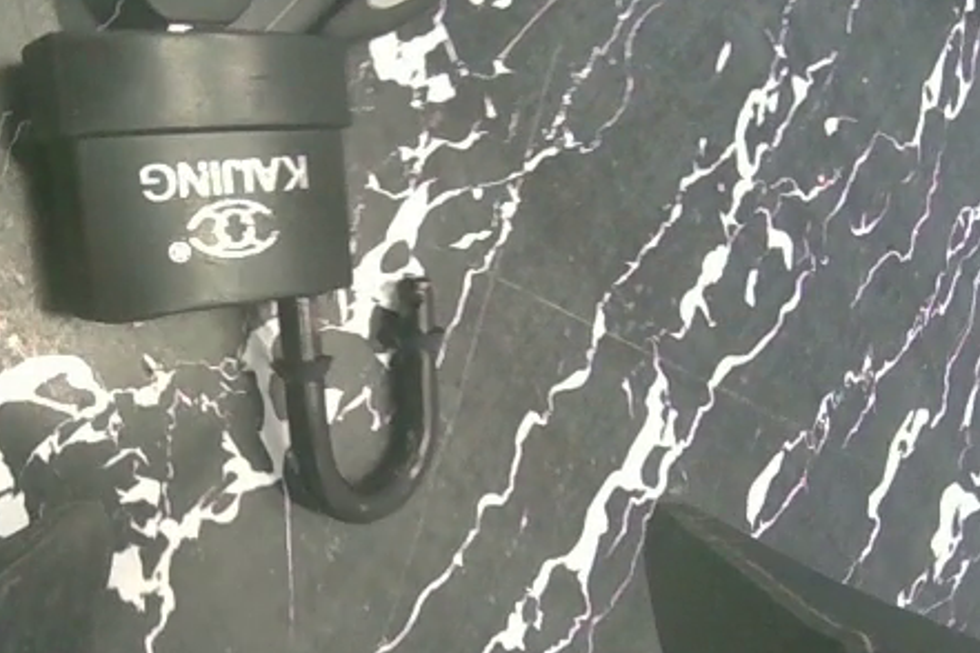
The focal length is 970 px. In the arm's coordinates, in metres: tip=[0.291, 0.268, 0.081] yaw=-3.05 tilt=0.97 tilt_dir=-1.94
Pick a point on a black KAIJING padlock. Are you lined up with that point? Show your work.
Black KAIJING padlock: at (190, 116)
Spot straight below the gripper: (217, 482)
Offset right in the picture ≈ -0.018 m
Offset up in the picture ≈ 0.066 m
Picture right, in the arm's axes = (cos(yaw), sin(yaw)) = (cos(-3.05), sin(-3.05)) = (-0.996, -0.091)
Picture up, in the arm's axes = (-sin(yaw), cos(yaw)) = (0.091, -0.996)
Move = offset right × picture right + offset up × picture up = -0.018 × (-0.996, -0.091) + 0.066 × (0.091, -0.996) = (0.024, -0.064) m
New position = tip + move = (0.291, 0.268) + (0.024, -0.064) = (0.315, 0.204) m
Distance to move = √(0.024² + (-0.064)²) = 0.068 m
Lined up (within 0.02 m)? 0.068 ≥ 0.02, so no
